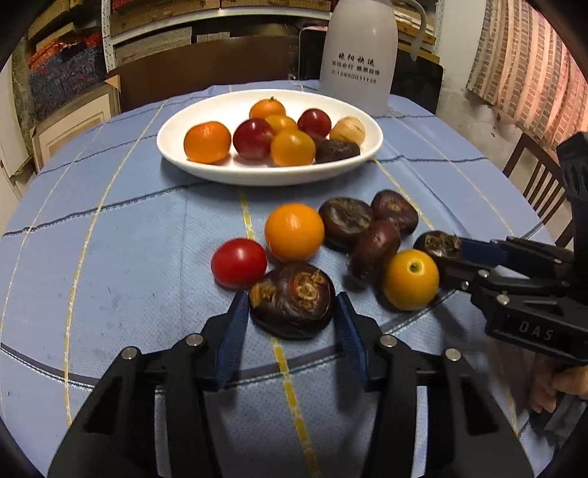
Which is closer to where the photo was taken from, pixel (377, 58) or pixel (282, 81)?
Pixel (377, 58)

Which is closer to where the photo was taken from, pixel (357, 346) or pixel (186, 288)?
Pixel (357, 346)

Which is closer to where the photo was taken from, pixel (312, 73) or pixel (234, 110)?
Pixel (234, 110)

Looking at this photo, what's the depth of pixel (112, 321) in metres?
0.109 m

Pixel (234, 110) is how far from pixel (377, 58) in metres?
0.254 m

